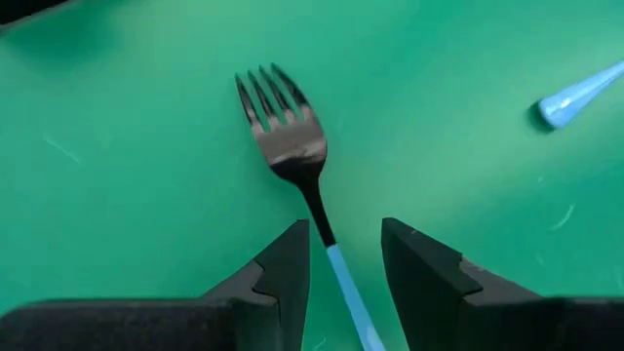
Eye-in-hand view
Q: Which side of the fork near x=289, y=136 are the jaws on in the picture, left or right?
A: Right
Q: To get to the fork near x=289, y=136, what vertical direction in the photo does the light blue handle near x=348, y=289 need to move in?
A: Up
